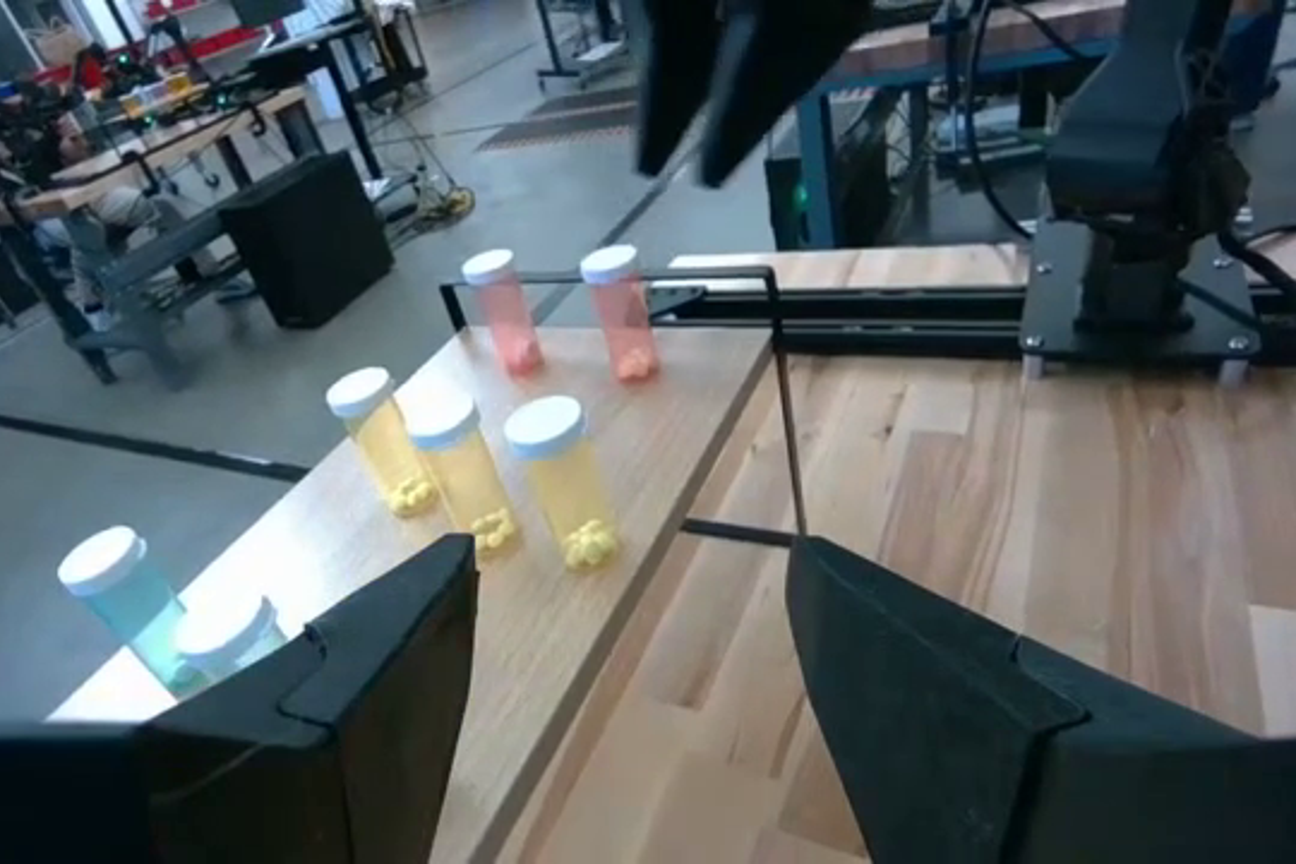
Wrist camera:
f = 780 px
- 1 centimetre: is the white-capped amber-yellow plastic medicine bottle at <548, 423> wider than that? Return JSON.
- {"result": true}
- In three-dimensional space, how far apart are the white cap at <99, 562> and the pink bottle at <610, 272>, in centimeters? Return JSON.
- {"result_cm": 23}
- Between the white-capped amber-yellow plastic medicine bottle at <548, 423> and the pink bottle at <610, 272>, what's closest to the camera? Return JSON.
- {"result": "white-capped amber-yellow plastic medicine bottle"}
